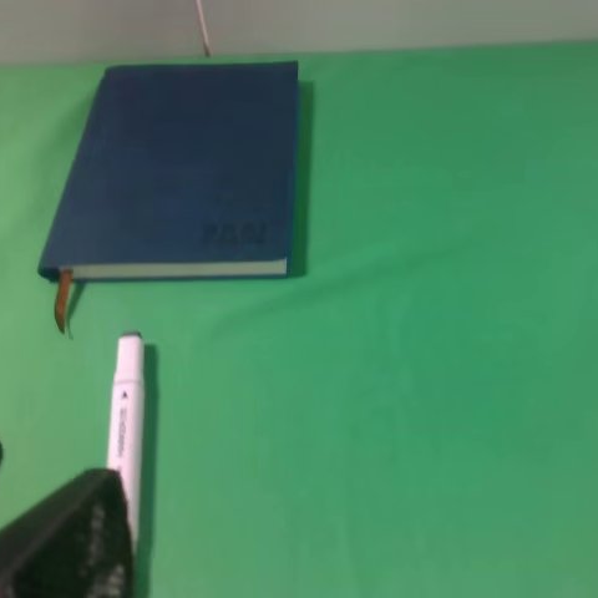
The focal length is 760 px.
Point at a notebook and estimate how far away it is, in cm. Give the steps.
Pixel: (181, 192)
Opposite edges: (69, 173), (296, 169)
Size in the image = sqrt((296 - 69)^2 + (173 - 169)^2) = 227 px
Actual size ≈ 15.7 cm
Distance = focal length * actual size / size in the image = 760 * 15.7 / 227 = 52.6 cm
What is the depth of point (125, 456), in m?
0.401
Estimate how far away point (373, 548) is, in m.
0.389
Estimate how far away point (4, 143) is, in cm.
57.6
